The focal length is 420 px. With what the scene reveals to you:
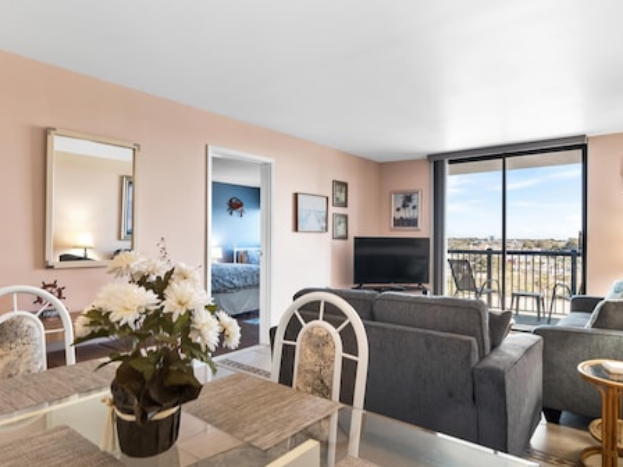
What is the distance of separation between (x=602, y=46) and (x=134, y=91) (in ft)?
10.9

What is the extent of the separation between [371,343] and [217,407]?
1.25 m

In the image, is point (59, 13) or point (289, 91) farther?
point (289, 91)

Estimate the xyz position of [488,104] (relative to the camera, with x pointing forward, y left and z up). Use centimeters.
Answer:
(379, -156, 113)

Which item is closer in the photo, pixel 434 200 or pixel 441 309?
pixel 441 309

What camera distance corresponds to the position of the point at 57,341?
109 inches

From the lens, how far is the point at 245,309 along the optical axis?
580 cm

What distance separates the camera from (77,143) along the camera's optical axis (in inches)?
120

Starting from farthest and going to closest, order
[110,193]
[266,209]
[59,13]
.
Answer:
[266,209] → [110,193] → [59,13]

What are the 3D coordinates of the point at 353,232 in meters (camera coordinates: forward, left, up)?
(6.16, -0.61, 0.00)

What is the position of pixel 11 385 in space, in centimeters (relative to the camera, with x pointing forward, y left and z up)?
(150, 109, -55)

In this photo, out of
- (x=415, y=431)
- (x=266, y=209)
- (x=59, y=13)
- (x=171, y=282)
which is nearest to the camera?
(x=171, y=282)

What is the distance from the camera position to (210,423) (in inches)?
50.3

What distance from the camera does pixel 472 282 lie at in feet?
19.2

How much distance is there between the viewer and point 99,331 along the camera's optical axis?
1019 millimetres

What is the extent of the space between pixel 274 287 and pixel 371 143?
2.22 meters

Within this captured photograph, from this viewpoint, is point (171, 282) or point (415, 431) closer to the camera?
point (171, 282)

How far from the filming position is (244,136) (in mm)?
4388

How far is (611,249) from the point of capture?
4750 mm

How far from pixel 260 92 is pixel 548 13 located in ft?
6.81

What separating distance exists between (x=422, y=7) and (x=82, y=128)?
2.46m

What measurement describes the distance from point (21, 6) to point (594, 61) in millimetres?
3477

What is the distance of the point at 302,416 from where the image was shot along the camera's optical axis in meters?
1.32
